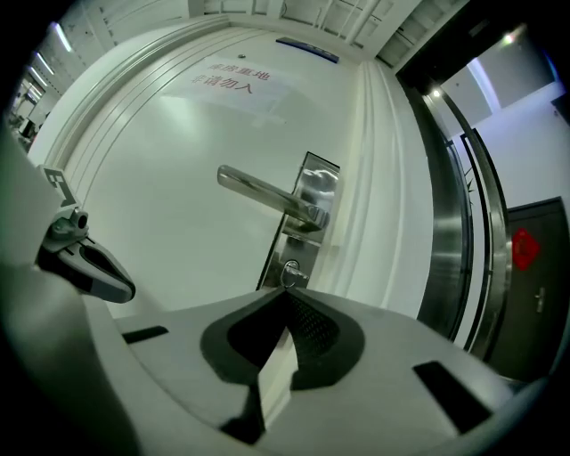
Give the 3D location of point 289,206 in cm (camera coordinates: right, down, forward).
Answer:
(0.4, -2.0, 14.0)

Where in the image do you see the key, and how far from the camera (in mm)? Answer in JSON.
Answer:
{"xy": [291, 272], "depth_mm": 188}

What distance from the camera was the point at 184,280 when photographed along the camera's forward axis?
164mm

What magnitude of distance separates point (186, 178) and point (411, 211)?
1.399 feet

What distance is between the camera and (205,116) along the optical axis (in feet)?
0.642

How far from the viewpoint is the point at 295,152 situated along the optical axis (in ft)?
0.738

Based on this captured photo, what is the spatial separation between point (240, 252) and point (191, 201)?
0.110 metres

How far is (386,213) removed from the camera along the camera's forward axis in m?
0.194

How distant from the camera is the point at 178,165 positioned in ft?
0.584

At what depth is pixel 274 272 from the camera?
18.5 cm

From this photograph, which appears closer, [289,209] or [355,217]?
[289,209]

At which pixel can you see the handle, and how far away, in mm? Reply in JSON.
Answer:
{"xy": [266, 198], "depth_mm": 137}

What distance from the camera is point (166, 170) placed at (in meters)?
0.173

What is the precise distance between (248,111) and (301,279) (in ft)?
1.056

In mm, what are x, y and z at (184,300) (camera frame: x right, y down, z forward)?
(-153, 113, 159)

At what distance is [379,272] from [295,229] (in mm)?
146

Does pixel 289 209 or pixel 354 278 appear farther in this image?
pixel 354 278

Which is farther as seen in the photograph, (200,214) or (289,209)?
(200,214)

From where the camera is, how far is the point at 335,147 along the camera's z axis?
245 mm
